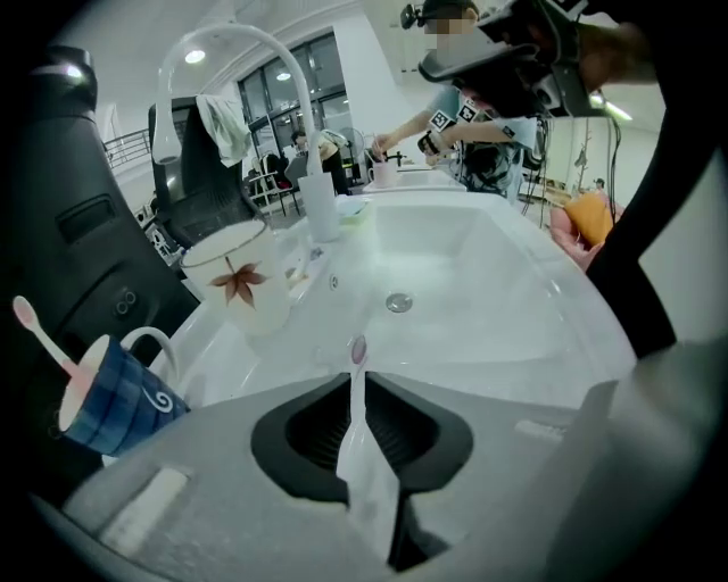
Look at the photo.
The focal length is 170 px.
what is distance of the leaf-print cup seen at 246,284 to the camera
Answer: The camera is 11.1 cm from the leaf-print cup seen at 246,284.
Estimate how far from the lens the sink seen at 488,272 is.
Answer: The sink seen at 488,272 sits about 31.9 cm away.
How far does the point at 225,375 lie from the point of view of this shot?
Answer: The camera is 12.5 cm from the point at 225,375.
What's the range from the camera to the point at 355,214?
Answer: Approximately 35.5 cm.
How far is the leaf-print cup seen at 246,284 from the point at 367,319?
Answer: Best guess: 27.1 cm.
